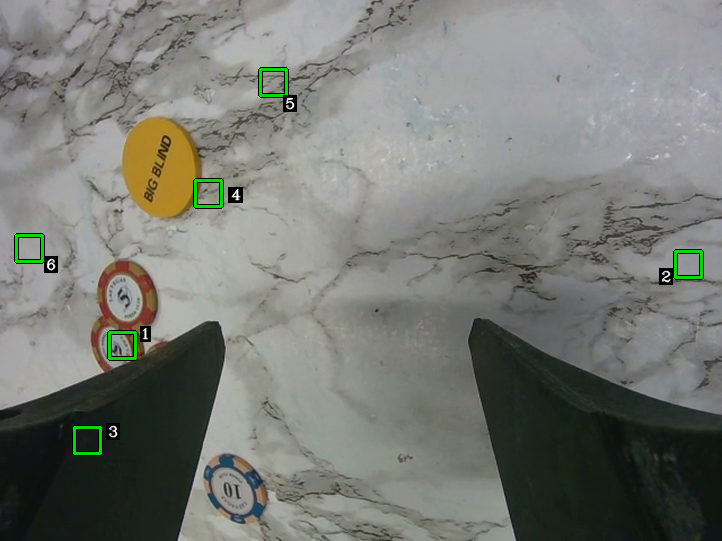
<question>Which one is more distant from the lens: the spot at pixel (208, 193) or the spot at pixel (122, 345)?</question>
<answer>The spot at pixel (122, 345)</answer>
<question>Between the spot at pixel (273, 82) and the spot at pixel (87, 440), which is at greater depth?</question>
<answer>The spot at pixel (273, 82)</answer>
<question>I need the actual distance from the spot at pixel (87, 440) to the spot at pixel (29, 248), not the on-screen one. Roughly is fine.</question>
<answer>Around 25 cm</answer>
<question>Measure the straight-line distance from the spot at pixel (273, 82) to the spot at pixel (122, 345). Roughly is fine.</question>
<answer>Around 17 cm</answer>
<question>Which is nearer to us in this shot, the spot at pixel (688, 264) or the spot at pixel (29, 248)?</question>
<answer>The spot at pixel (688, 264)</answer>
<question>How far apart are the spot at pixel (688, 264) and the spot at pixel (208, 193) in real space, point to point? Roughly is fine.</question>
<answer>Around 19 cm</answer>
